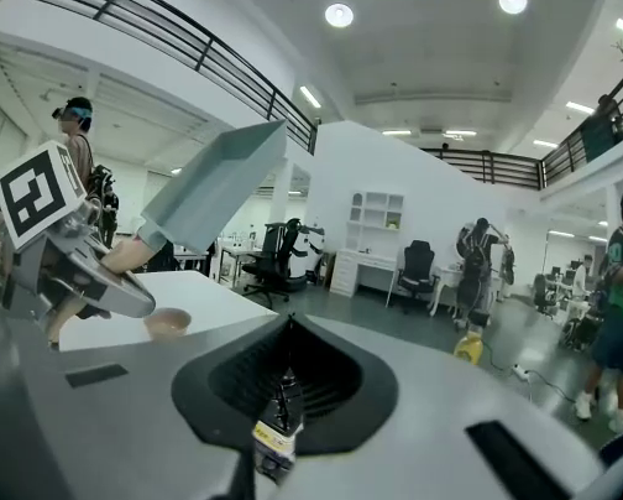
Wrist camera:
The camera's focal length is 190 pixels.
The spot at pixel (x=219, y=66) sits 1.79 m from the camera.
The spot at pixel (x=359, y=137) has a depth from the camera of 3.47 m.
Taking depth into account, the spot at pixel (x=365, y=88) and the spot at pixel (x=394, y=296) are 6.31 m apart.
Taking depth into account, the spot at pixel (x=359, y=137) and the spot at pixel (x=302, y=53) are 2.50 m apart.
